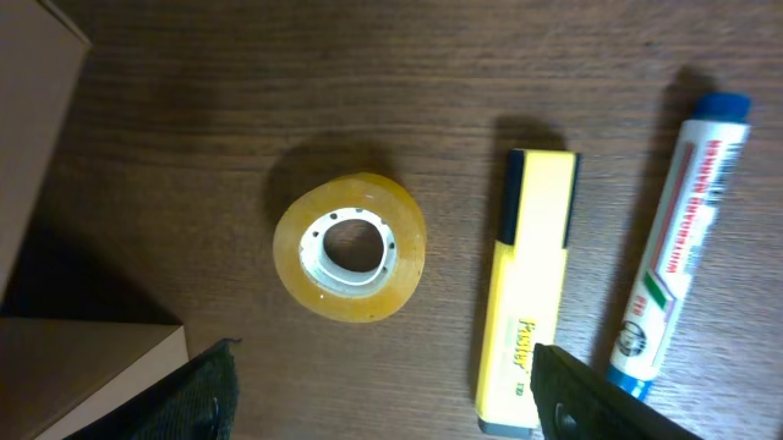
How wide should I open the fingers to get around the yellowish tape roll? Round it. -> Roughly 6 cm.
depth of the whiteboard marker
Round it. -> Roughly 12 cm.
